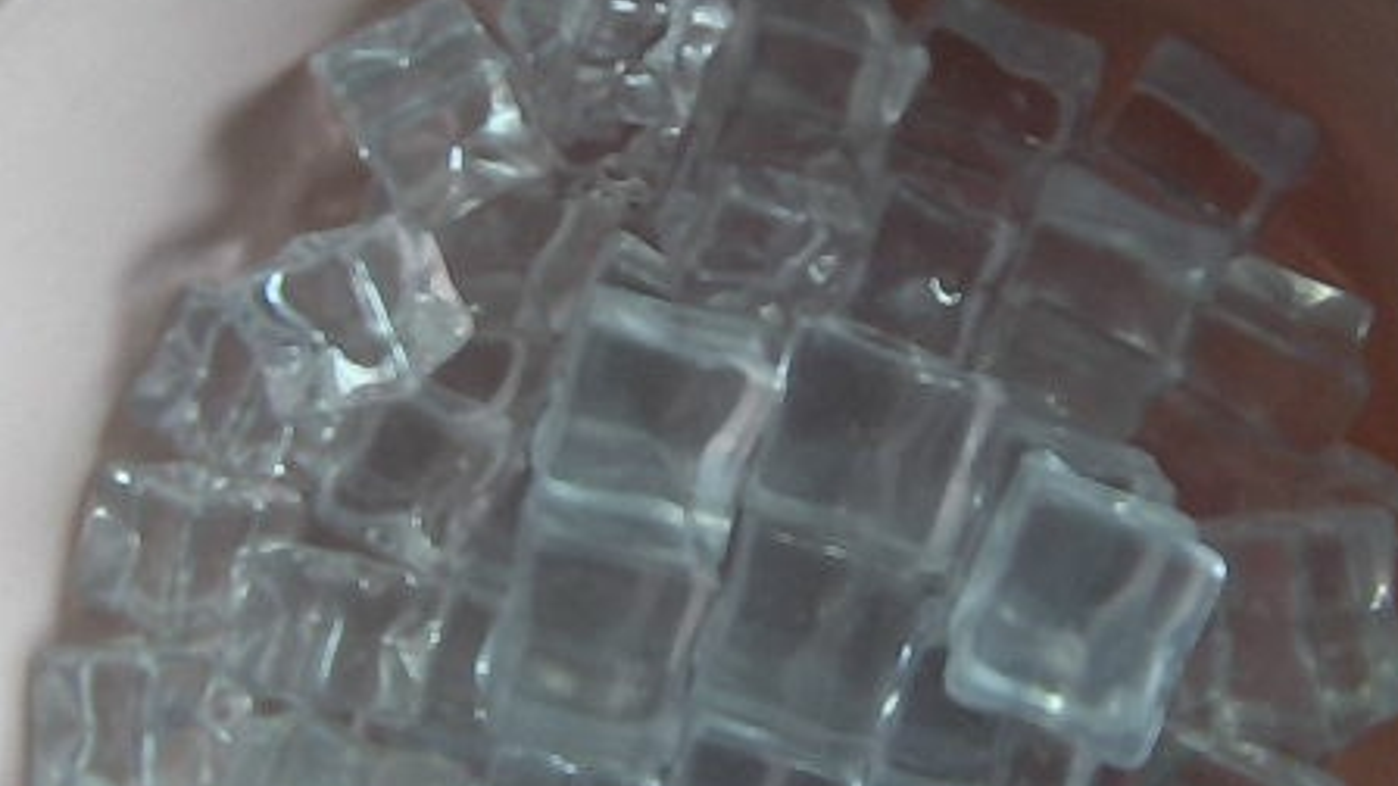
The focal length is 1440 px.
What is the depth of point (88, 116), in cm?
14.0
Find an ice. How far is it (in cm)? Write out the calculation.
Location: (1084, 606)
Endpoints: (1033, 719), (1132, 493)
Span in pixels = √((1132 - 1033)² + (719 - 493)²) = 247 px
Physical span ≈ 2.8 cm
Depth = focal length · physical span / span in pixels = 1440 · 2.8 / 247 = 16.3 cm
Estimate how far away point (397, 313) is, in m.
0.167
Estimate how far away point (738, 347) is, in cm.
16.5
